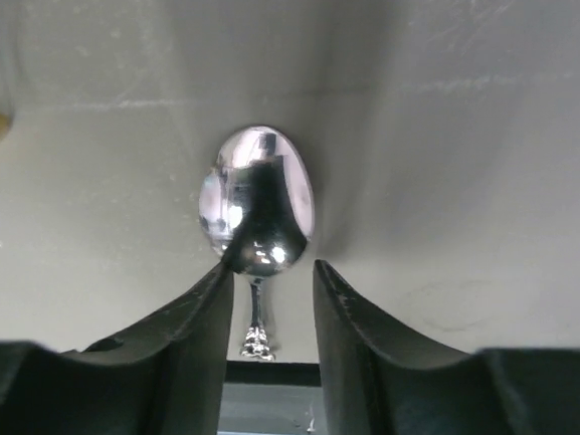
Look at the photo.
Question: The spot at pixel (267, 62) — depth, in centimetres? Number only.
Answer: 9.3

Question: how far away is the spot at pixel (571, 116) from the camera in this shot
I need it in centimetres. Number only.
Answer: 9.8

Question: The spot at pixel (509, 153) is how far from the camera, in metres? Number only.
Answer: 0.108

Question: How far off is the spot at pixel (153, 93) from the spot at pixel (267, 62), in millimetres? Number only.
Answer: 32

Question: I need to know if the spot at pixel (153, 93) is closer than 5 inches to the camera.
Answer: Yes

